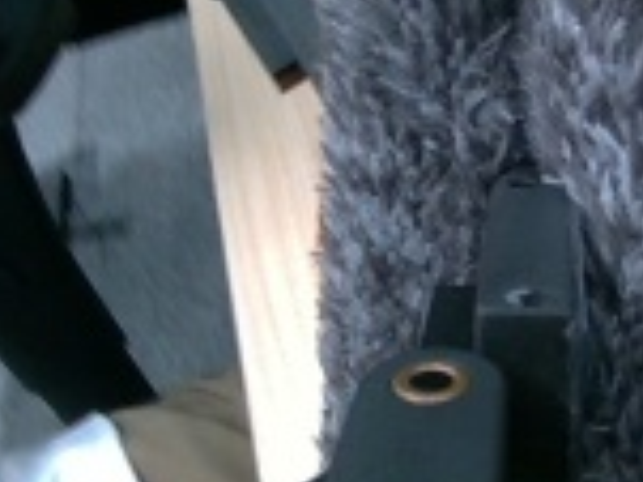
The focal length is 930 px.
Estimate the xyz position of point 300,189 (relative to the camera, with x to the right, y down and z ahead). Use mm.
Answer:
(-6, -18, 338)

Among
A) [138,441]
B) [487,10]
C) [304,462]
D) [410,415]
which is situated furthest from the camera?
[138,441]

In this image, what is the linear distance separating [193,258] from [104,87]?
531 millimetres

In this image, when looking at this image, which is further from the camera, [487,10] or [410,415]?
[487,10]

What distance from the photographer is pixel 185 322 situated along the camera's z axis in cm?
132.4

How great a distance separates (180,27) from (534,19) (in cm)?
177.8

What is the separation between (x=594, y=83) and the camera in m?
0.079

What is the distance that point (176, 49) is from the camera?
1.766 meters

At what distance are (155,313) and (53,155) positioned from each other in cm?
48.3

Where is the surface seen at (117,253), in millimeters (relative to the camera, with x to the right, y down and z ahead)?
(-288, 15, 1474)

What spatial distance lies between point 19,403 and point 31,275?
900 mm

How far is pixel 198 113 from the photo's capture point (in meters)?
1.609

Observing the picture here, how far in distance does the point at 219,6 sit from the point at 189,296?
0.943 m

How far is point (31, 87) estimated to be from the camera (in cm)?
41.4

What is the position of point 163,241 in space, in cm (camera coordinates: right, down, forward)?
(-21.9, -0.3, 144.6)

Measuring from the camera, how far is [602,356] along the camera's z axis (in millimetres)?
83

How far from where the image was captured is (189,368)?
4.173ft

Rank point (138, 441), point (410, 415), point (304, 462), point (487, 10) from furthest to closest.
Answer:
point (138, 441), point (304, 462), point (487, 10), point (410, 415)

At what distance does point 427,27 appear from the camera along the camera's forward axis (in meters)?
0.086

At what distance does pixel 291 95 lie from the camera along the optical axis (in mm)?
371

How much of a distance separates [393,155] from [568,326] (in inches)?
1.13
